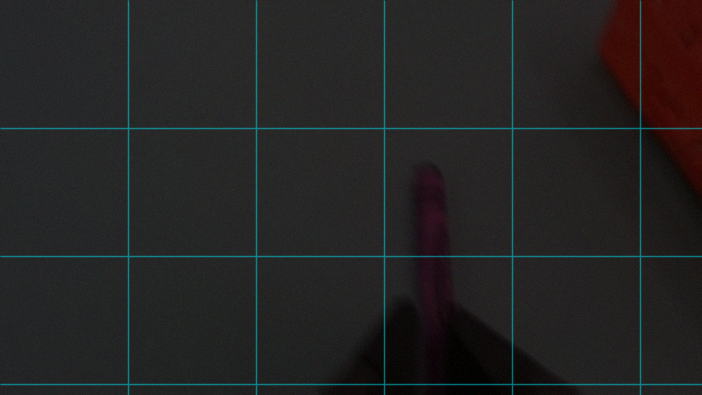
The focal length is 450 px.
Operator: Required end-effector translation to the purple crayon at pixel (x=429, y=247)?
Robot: 0.1 inches left, 0.5 inches up, 0.7 inches forward
